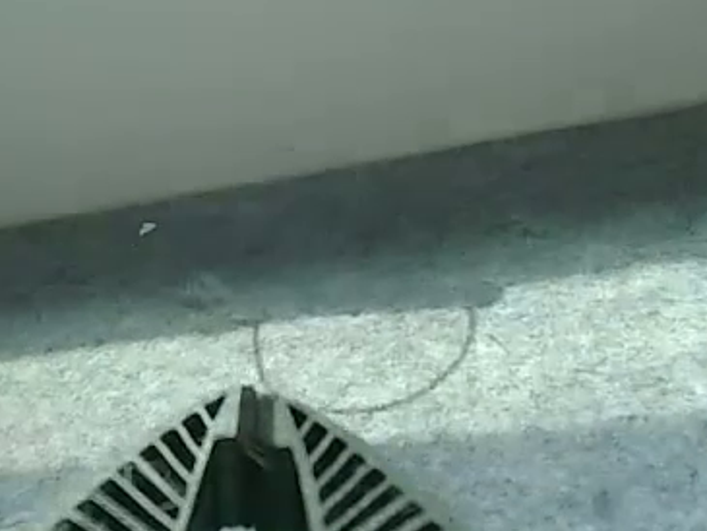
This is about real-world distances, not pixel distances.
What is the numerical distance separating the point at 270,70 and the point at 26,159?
155 millimetres

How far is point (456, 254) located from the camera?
0.406 m

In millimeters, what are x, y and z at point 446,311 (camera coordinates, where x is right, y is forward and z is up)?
(40, 376, -19)

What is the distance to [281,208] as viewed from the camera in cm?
47.6

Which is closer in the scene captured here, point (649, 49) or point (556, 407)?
point (556, 407)

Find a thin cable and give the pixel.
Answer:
(434,384)

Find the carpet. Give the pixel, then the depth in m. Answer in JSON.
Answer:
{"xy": [684, 421], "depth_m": 0.302}

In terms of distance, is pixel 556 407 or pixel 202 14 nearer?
pixel 556 407

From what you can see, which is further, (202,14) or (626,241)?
(202,14)

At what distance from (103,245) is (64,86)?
0.293ft

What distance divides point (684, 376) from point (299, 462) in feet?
0.793

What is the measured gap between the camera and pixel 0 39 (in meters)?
0.448

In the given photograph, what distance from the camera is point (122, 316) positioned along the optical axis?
424mm

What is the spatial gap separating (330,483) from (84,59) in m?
0.398

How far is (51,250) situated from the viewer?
1.616 feet

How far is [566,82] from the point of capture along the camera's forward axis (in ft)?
1.510

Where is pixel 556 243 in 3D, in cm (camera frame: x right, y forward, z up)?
(9.2, 39.9, 1.0)

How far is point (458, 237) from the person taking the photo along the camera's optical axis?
418 mm

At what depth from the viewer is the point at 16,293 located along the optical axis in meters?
0.465
